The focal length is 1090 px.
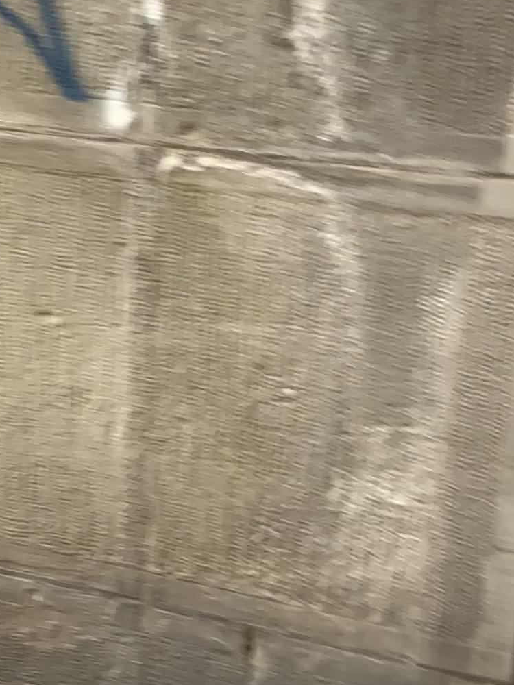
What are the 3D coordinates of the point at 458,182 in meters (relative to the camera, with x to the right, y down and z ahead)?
(0.32, -0.26, 1.76)

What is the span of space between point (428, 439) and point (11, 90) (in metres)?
0.94

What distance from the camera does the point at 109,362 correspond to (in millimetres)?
2004

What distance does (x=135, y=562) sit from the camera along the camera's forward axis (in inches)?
84.1

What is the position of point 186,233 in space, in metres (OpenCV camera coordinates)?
(-0.12, -0.19, 1.89)

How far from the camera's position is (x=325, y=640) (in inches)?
82.2

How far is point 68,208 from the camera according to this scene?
1920 mm

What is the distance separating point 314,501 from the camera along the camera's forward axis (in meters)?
2.00

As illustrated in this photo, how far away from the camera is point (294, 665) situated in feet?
6.97

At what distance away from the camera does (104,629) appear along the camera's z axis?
7.23 feet

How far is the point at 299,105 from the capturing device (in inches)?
69.8

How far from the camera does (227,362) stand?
1.95 metres

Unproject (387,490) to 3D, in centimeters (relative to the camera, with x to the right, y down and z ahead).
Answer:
(23, 26, 196)
